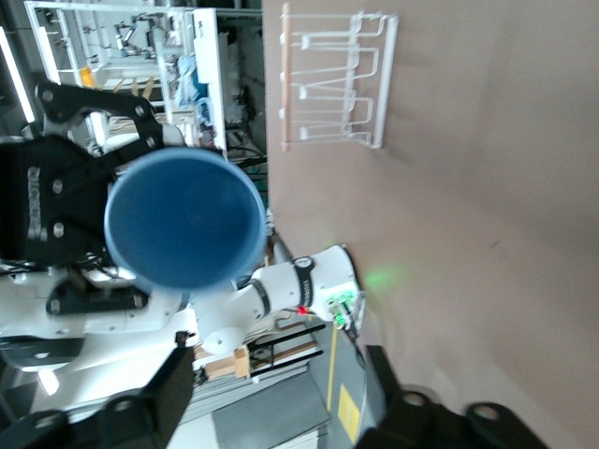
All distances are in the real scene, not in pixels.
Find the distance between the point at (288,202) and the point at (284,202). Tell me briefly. About 0.041 m apart.
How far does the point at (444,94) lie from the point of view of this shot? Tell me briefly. Roughly 0.547 m from the viewpoint.
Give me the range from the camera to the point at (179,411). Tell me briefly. Maybe 0.137 m.
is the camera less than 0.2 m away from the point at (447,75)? nope
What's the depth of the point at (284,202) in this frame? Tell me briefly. Around 1.383 m.
